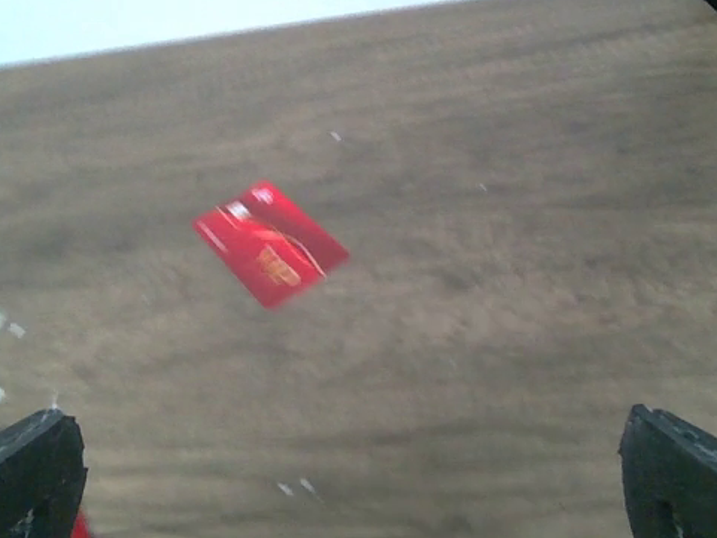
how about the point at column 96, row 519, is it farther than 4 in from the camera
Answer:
yes
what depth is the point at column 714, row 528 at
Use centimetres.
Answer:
7.4 cm
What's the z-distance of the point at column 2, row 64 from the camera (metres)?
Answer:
0.486 m
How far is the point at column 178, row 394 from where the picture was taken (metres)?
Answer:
0.266 m
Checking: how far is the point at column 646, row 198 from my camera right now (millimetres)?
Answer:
322 mm
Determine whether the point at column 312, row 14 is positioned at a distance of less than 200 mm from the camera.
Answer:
no
